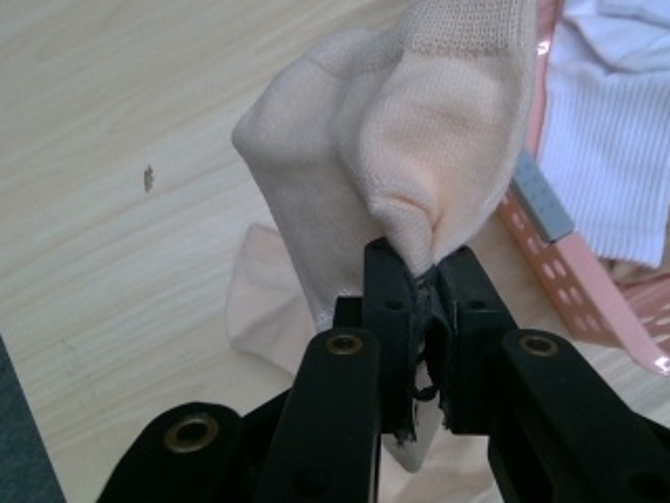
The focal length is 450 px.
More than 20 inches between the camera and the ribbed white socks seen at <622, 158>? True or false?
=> False.
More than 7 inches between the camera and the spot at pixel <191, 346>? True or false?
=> True.
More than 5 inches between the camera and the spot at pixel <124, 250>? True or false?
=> True.
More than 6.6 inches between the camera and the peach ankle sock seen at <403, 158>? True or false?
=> False.
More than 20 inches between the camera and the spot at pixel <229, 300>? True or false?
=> False.
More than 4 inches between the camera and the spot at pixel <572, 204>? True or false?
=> True.
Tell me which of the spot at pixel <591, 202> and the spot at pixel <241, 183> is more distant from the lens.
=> That's the spot at pixel <241, 183>.
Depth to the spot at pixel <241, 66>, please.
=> 11.2 inches or so.
